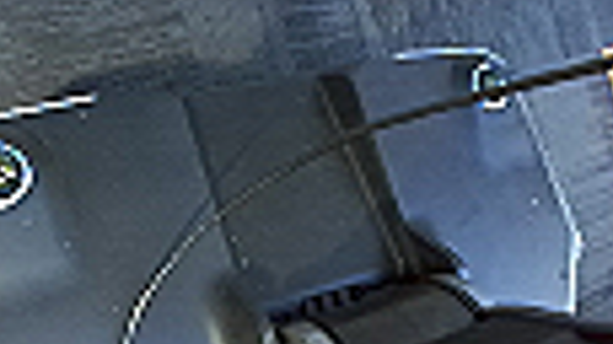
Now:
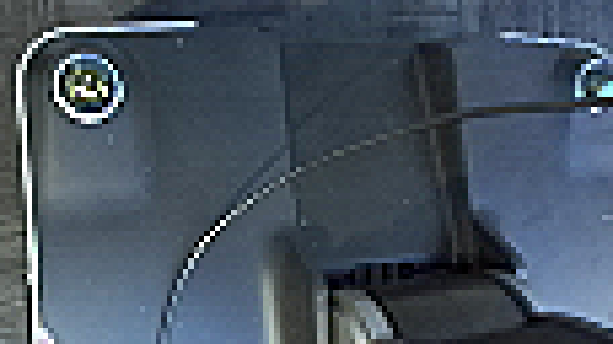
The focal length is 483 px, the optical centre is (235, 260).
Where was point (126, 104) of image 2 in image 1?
[36, 186]
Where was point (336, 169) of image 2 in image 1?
[263, 207]
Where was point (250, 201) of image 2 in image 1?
[178, 255]
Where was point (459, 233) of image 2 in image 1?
[399, 246]
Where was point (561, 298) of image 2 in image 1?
[508, 289]
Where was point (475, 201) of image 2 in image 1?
[406, 212]
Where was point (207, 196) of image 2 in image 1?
[136, 258]
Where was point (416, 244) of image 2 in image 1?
[361, 264]
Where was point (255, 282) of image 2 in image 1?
[202, 336]
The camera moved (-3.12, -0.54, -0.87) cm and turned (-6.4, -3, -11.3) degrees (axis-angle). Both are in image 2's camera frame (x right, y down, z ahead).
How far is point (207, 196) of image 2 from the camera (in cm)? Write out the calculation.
Same point in image 1: (136, 258)
Lens distortion: small
With the camera's turn undone = (136, 258) rotated by (6.4, 3, 11.3) degrees = (169, 187)
Disparity in x = 169 - 207 = -38 px
Pixels from centre = 169 - 235 = -66 px
Depth = (focal length * move right - pixels from centre * move ahead) / disparity = (483 * (-3.12) - (-66) * (-0.87)) / (-38) = (-1506.96 - 57.42) / (-38) = -1564.38 / (-38) = 41.2 cm
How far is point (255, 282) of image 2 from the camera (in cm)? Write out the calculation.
Same point in image 1: (202, 336)
Lens distortion: small
With the camera's turn undone = (202, 336) rotated by (6.4, 3, 11.3) degrees = (219, 276)
Disparity in x = 219 - 255 = -36 px
Pixels from centre = 219 - 235 = -16 px
Depth = (focal length * move right - pixels from centre * move ahead) / disparity = (483 * (-3.12) - (-16) * (-0.87)) / (-36) = (-1506.96 - 13.92) / (-36) = -1520.88 / (-36) = 42.2 cm
